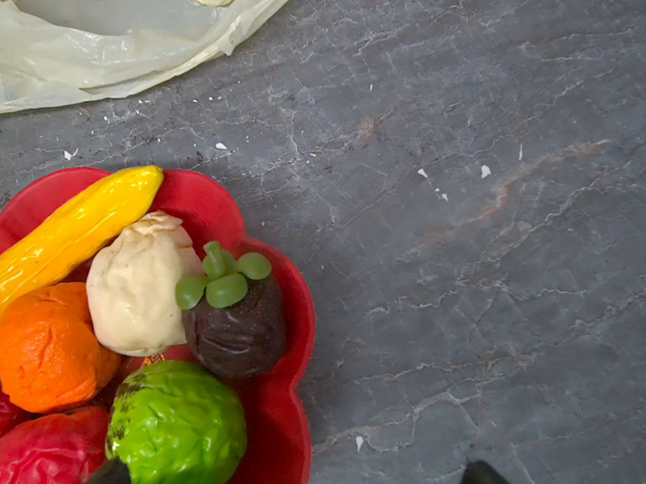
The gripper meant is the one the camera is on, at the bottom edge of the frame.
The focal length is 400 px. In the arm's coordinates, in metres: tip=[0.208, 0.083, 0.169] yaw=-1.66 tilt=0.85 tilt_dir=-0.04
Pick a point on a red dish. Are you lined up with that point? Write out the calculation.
Red dish: pixel (276, 449)
Going straight down, the gripper lands at: (306, 448)
Gap right in the picture ≈ -0.016 m
Gap up in the picture ≈ -0.001 m
Picture right, in the arm's axes = (cos(yaw), sin(yaw)) = (cos(-1.66), sin(-1.66)) = (-0.089, -0.996)
Picture up, in the arm's axes = (-sin(yaw), cos(yaw)) = (0.996, -0.089)
Move = gap right · picture right + gap up · picture up = -0.016 · (-0.089, -0.996) + (-0.001) · (0.996, -0.089) = (0.000, 0.016) m
Target = tip + move = (0.208, 0.083) + (0.000, 0.016) = (0.208, 0.099) m
Distance to move = √(0.000² + 0.016²) = 0.016 m
Lined up (within 0.02 m)? 0.016 < 0.02, so yes
